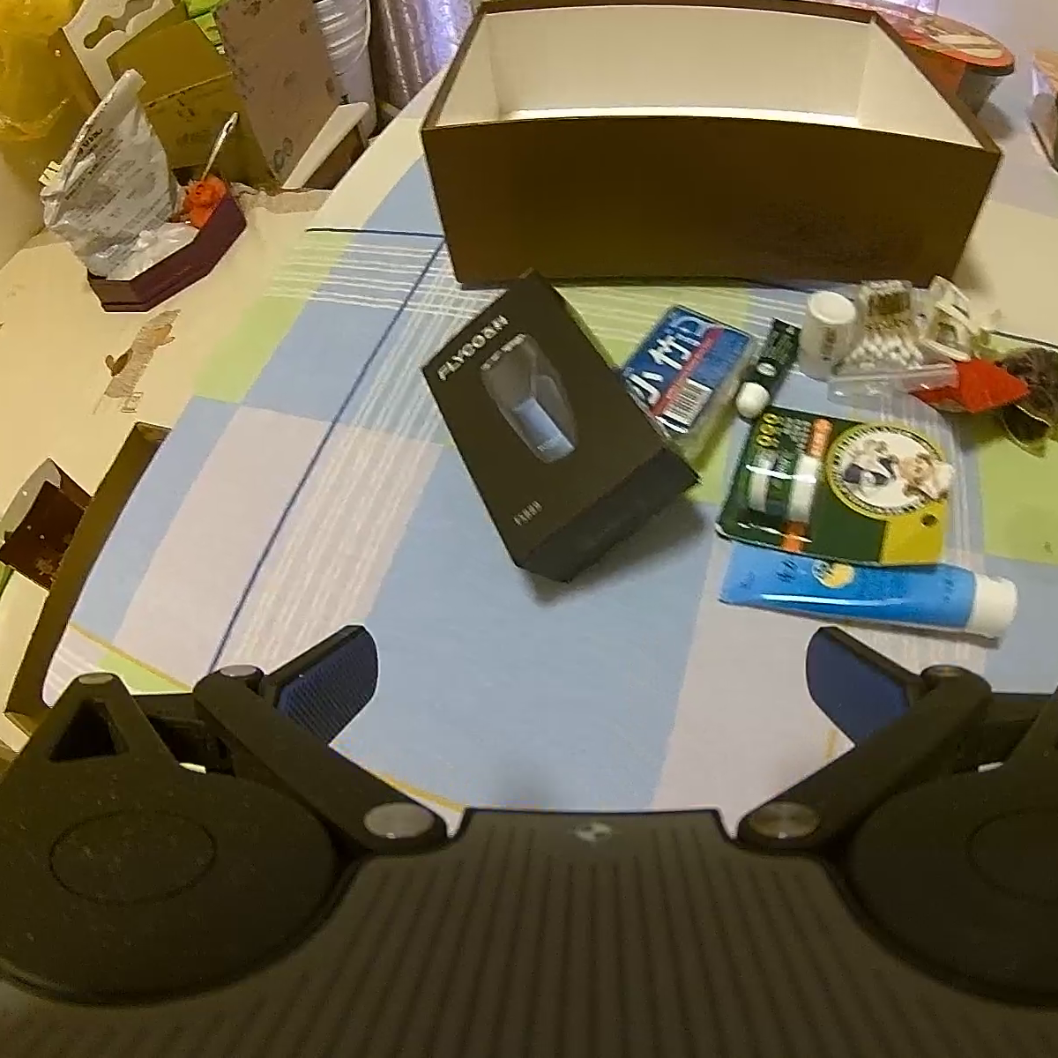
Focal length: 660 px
Question: What width must the gripper clear to close on the shaver box near column 568, row 463? Reply in plain English.
Answer: My estimate is 78 mm.

Question: How far into the scene is the shaver box near column 568, row 463, counting from the camera? Reply in plain English.
Answer: It's about 267 mm away.

